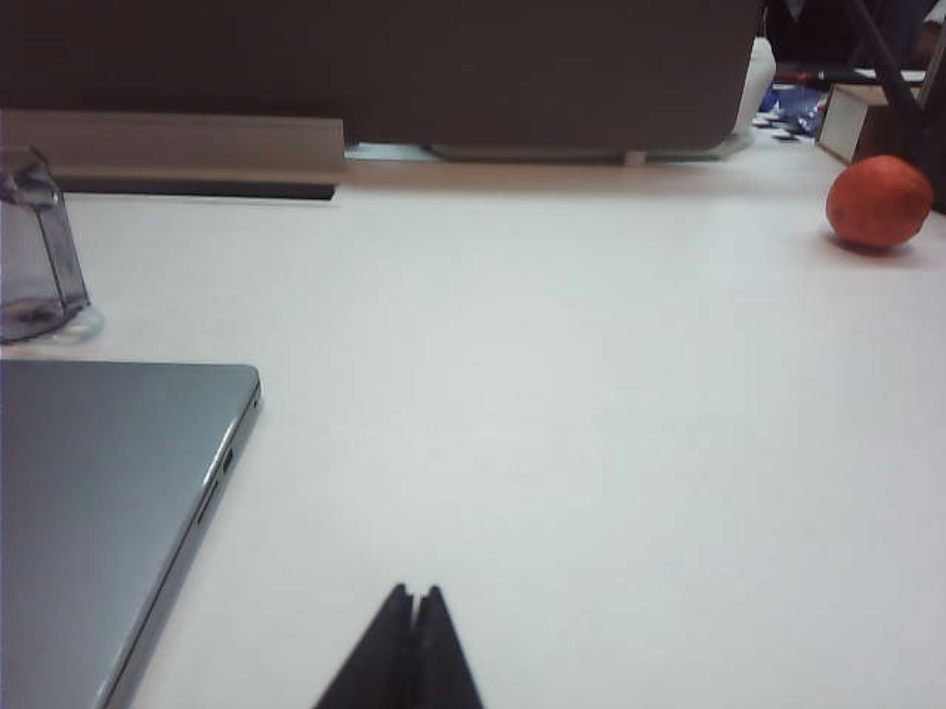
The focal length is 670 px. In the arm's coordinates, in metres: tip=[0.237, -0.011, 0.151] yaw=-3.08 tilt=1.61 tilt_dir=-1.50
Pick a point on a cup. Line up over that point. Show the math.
Cup: at (34, 244)
Going straight down, the gripper lands: below the image
Gap right in the image ~ -0.257 m
Gap up in the image ~ 0.302 m
Image right, in the arm's axes = (cos(yaw), sin(yaw)) = (cos(-3.08), sin(-3.08)) = (-0.998, -0.062)
Image up, in the arm's axes = (-sin(yaw), cos(yaw)) = (0.062, -0.998)
Move = gap right * image right + gap up * image up = -0.257 * (-0.998, -0.062) + 0.302 * (0.062, -0.998) = (0.275, -0.285) m
Target = tip + move = (0.237, -0.011) + (0.275, -0.285) = (0.512, -0.296) m
Length of the move = sqrt(0.275**2 + (-0.285)**2) = 0.396 m
Lined up before moving (within 0.02 m)? 0.396 >= 0.02, so no
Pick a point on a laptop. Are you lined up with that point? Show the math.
Laptop: at (102, 488)
Going straight down, the gripper lands: below the image
Gap right in the image ~ -0.149 m
Gap up in the image ~ 0.148 m
Image right, in the arm's axes = (cos(yaw), sin(yaw)) = (cos(-3.08), sin(-3.08)) = (-0.998, -0.062)
Image up, in the arm's axes = (-sin(yaw), cos(yaw)) = (0.062, -0.998)
Move = gap right * image right + gap up * image up = -0.149 * (-0.998, -0.062) + 0.148 * (0.062, -0.998) = (0.158, -0.138) m
Target = tip + move = (0.237, -0.011) + (0.158, -0.138) = (0.395, -0.149) m
Length of the move = sqrt(0.158**2 + (-0.138)**2) = 0.210 m
Lined up (within 0.02 m)? 0.210 >= 0.02, so no
